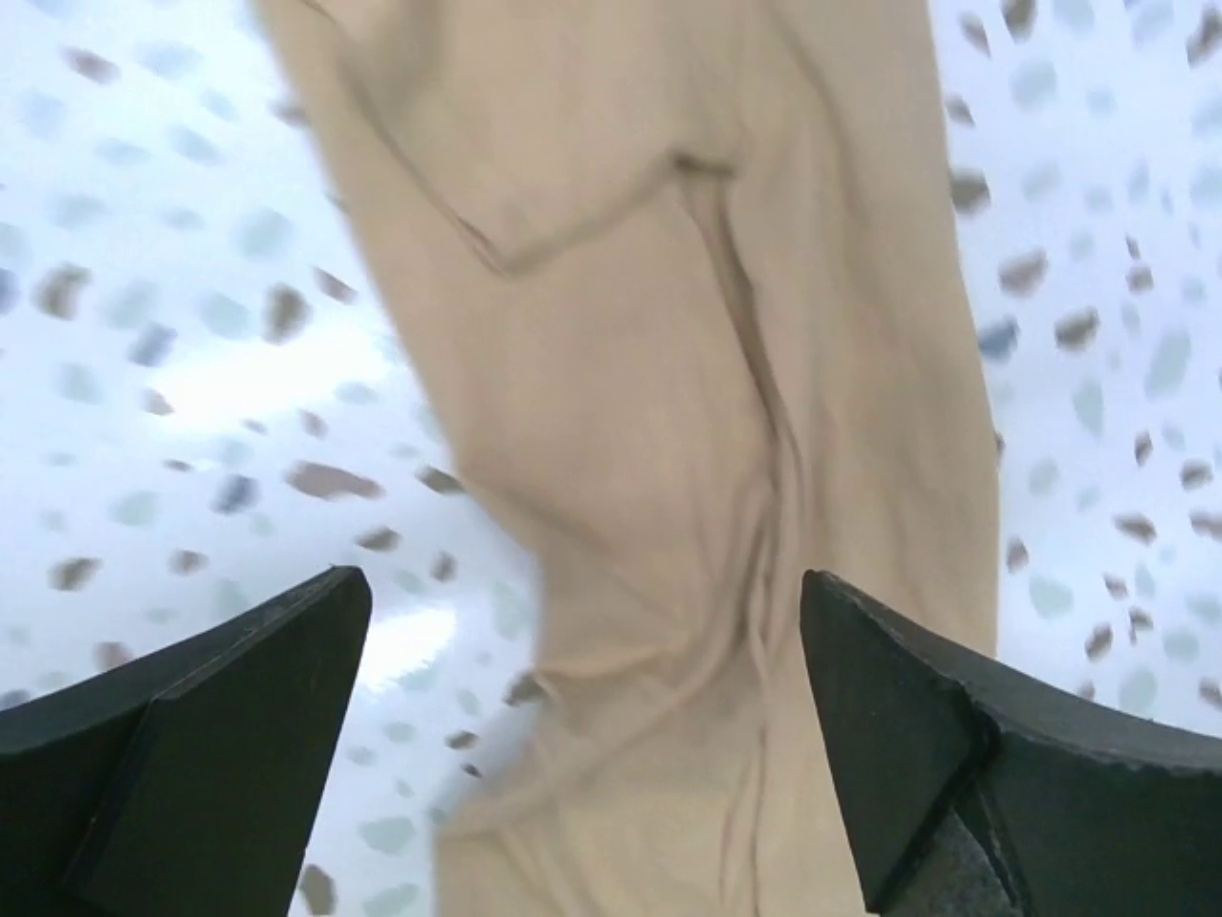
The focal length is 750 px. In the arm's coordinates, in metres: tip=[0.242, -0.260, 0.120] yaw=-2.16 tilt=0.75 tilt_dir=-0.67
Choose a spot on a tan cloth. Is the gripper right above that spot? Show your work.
Tan cloth: pixel (655, 230)
Spot straight below the gripper: (571, 503)
Error right in the picture: about 0.030 m
Error up in the picture: about 0.096 m
Picture right, in the arm's axes = (cos(yaw), sin(yaw)) = (cos(-2.16), sin(-2.16)) = (-0.556, -0.831)
Picture up, in the arm's axes = (-sin(yaw), cos(yaw)) = (0.831, -0.556)
Move = error right * picture right + error up * picture up = 0.030 * (-0.556, -0.831) + 0.096 * (0.831, -0.556) = (0.063, -0.078) m
Target = tip + move = (0.242, -0.260) + (0.063, -0.078) = (0.305, -0.338) m
Length of the move = sqrt(0.063^2 + (-0.078)^2) = 0.100 m
Lined up (within 0.02 m)? 0.100 >= 0.02, so no
